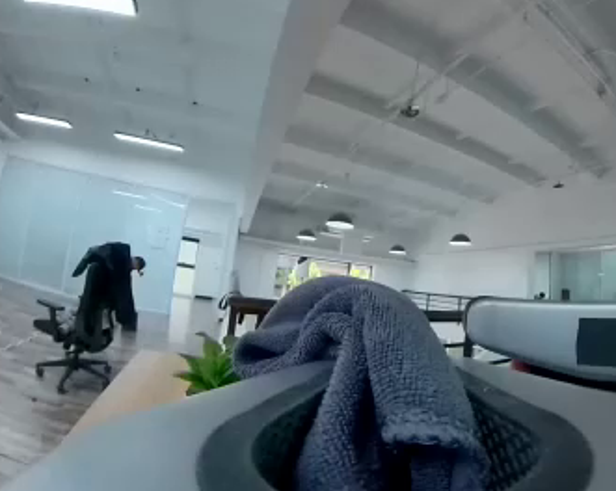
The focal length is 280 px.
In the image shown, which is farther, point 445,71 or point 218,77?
point 218,77

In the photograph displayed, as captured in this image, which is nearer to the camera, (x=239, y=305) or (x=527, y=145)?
(x=239, y=305)

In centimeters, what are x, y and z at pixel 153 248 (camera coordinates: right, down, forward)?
(-294.3, 8.0, 532.7)

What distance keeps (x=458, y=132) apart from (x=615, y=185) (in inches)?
132.59

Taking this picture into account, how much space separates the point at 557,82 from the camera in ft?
6.803

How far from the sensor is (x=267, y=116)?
6.025ft

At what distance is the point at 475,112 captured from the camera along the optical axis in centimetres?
326.9

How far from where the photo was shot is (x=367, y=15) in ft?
6.981

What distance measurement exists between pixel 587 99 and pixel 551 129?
0.840 metres

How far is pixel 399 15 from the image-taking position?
205.8 cm

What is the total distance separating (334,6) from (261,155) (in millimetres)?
1755

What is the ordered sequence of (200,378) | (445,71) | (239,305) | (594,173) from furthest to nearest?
(594,173) → (445,71) → (239,305) → (200,378)

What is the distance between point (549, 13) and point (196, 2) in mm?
3359

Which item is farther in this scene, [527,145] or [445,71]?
[527,145]

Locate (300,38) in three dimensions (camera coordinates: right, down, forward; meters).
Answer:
(-0.078, -0.914, 1.087)

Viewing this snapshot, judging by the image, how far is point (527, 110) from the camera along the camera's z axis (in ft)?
8.905

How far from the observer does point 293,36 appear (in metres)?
1.078

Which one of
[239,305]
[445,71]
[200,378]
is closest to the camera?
[200,378]

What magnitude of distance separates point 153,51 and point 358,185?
178.93 inches

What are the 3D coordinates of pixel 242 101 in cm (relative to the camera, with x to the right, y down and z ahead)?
(-110.6, -223.2, 421.3)

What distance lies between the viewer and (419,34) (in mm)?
2204

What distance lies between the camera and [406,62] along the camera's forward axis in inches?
106.91

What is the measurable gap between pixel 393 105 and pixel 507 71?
169.1 centimetres
